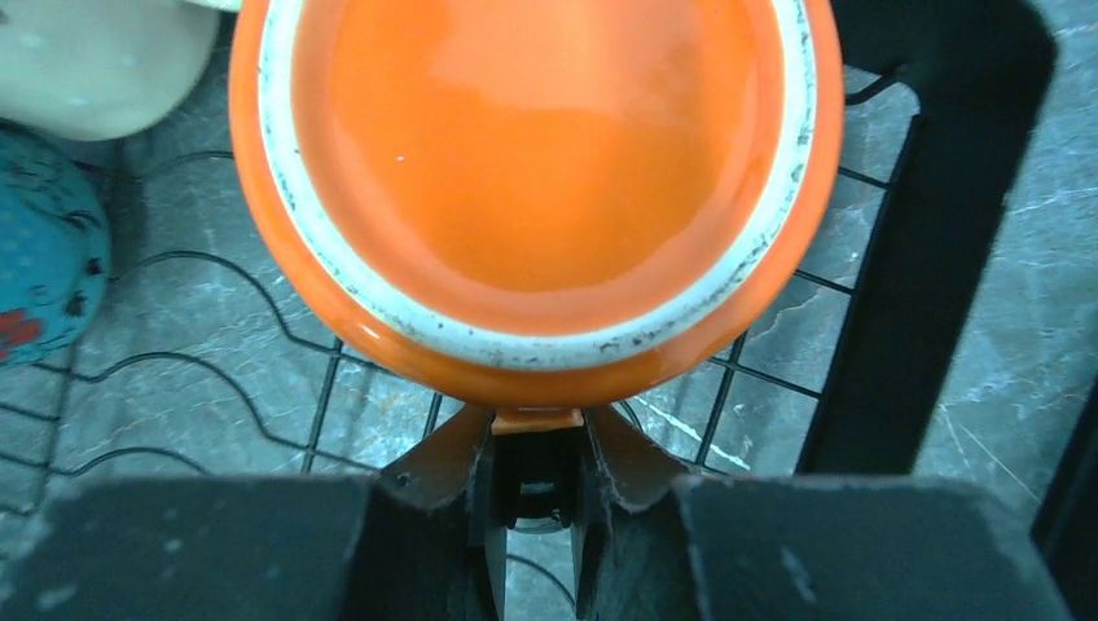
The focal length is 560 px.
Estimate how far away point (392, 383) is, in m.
0.21
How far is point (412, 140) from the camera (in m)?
0.09
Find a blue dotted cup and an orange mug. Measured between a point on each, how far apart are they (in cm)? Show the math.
Blue dotted cup: at (55, 236), depth: about 16.3 cm
Orange mug: at (539, 167), depth: about 9.5 cm
Gap in the image plane: about 14.3 cm
Depth gap = 16.3 - 9.5 = 6.8 cm
Distance = sqrt(gap in the image plane^2 + depth gap^2) = sqrt(14.3^2 + 6.8^2) = 15.8 cm
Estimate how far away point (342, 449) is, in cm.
21.3
